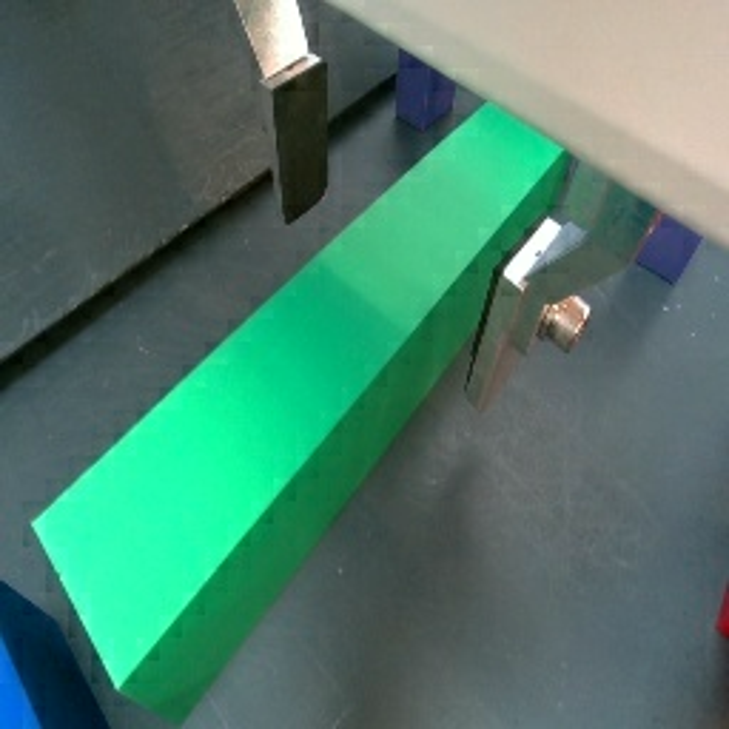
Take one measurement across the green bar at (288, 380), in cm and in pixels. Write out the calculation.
Actual size ≈ 5.4 cm
Endpoints: (230, 336), (382, 451)
Size in the image = √((382 − 230)² + (451 − 336)²) = 191 px
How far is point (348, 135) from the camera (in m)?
0.24
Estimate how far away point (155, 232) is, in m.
0.18
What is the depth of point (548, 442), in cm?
15.0
